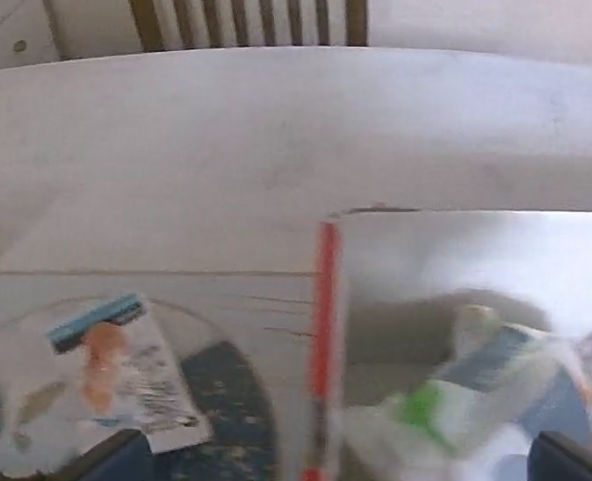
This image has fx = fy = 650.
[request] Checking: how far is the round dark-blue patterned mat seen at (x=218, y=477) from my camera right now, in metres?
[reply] 0.307 metres
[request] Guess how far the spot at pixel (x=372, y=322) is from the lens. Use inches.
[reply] 12.1 inches
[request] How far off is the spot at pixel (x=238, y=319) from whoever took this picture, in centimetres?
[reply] 37.8 centimetres
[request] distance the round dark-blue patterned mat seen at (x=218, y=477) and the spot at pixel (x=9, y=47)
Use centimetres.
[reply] 106.6 centimetres
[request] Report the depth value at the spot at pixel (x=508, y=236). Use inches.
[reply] 10.7 inches
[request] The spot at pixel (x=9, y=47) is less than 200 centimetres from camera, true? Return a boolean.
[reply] true
